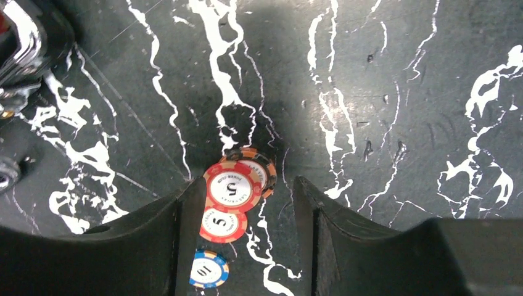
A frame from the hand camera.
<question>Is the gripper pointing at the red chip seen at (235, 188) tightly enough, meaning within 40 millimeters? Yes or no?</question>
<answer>Yes</answer>
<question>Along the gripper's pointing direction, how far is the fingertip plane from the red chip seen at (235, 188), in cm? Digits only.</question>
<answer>1.0</answer>
